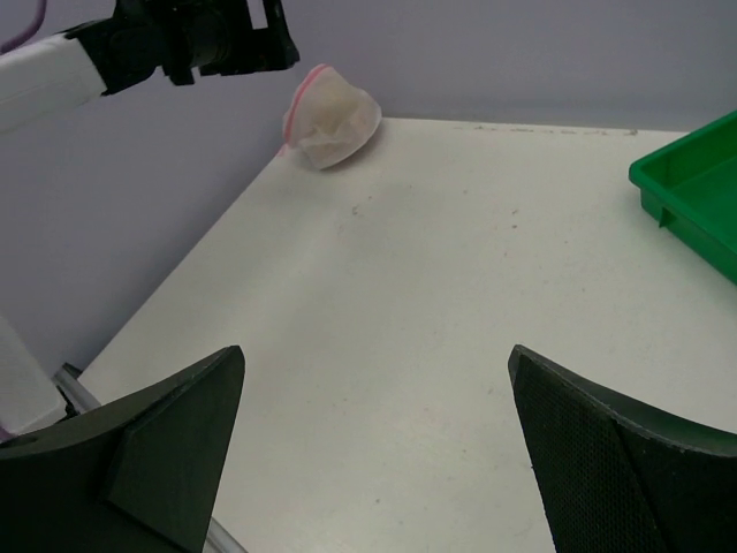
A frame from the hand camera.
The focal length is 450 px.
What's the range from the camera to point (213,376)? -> Somewhere near 12.0 centimetres.
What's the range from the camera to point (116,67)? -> Somewhere near 42.0 centimetres.
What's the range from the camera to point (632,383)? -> Somewhere near 42.8 centimetres.
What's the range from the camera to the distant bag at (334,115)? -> Somewhere near 76.9 centimetres.
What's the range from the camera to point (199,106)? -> Somewhere near 84.1 centimetres.
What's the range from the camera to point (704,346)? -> Somewhere near 42.3 centimetres.
